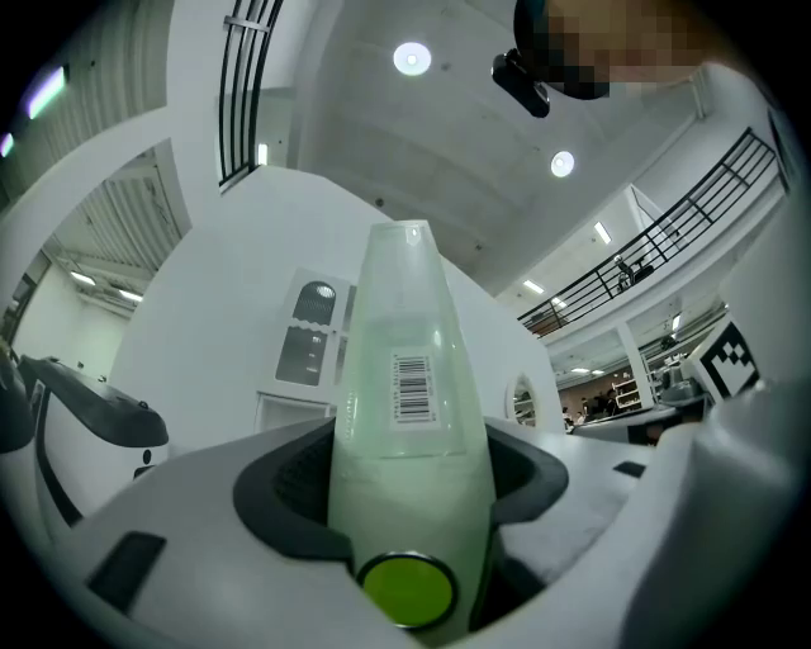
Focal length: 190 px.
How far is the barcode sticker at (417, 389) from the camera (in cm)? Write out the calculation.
True span ≈ 2.1 cm
Edge pixels: (392, 389), (435, 389)
Span in pixels = 435 - 392 = 43 px
Depth = focal length × true span / span in pixels = 190 × 2.1 / 43 = 9.3 cm
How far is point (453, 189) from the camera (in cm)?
384.3
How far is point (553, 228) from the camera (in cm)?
373.7
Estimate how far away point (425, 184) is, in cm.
377.5
